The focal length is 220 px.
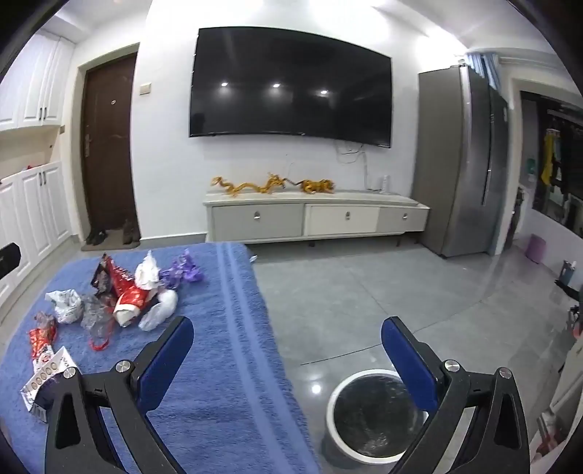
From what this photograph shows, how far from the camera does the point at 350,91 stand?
1.31 meters

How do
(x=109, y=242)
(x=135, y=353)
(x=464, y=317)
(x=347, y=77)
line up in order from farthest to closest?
(x=109, y=242)
(x=347, y=77)
(x=464, y=317)
(x=135, y=353)

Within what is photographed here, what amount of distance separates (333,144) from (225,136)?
0.81 m

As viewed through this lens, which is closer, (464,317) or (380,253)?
(464,317)

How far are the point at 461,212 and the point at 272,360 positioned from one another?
74.33 inches

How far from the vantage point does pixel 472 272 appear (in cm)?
144.2

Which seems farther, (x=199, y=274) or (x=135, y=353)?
(x=199, y=274)

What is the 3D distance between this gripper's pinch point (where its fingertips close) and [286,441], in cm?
18.3

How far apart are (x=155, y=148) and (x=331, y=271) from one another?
59.07 inches

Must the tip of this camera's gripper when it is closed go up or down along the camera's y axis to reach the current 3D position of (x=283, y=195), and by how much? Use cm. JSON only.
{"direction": "up", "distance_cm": 42.5}

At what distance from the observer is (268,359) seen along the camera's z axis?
29.4cm

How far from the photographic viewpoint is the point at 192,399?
220 mm

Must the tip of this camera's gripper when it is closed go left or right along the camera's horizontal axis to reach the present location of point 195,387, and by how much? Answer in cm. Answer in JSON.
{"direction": "left", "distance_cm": 12.3}

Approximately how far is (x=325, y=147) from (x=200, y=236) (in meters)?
1.19

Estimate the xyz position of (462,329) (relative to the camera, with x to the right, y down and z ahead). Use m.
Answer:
(0.958, 0.410, 0.898)

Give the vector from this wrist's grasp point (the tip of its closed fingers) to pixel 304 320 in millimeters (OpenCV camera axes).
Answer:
(75, 272, 876)

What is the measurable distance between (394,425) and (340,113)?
1.78m

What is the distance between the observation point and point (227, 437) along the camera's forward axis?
0.599 ft

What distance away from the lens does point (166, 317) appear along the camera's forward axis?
1.079 feet

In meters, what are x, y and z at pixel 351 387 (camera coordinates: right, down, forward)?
(0.157, 0.327, 0.466)

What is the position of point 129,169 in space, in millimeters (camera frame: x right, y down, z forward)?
(-1598, -852, 1737)

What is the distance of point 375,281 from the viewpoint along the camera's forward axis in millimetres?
1317

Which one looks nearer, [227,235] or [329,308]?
[329,308]

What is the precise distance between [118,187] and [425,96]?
3.16 m

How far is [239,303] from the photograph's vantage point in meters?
0.40

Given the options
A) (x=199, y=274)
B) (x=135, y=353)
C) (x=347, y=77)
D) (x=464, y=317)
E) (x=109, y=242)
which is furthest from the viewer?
(x=109, y=242)

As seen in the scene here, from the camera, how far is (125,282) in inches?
13.80
